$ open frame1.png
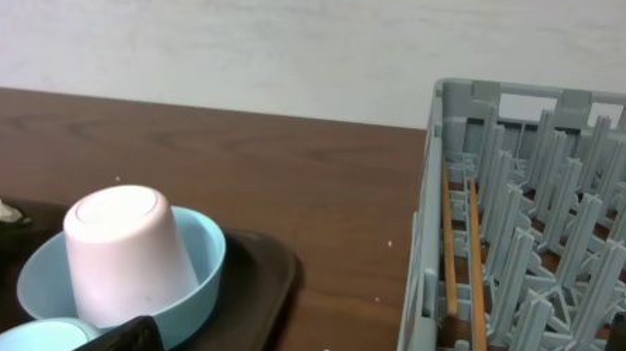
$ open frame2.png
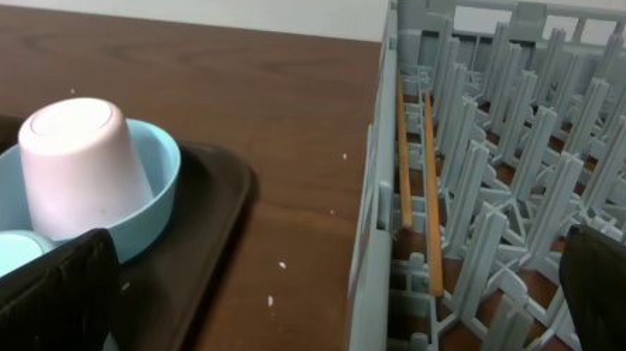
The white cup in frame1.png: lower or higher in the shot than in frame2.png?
lower

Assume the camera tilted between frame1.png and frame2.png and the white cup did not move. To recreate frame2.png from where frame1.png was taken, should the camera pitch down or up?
down

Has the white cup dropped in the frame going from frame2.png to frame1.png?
yes

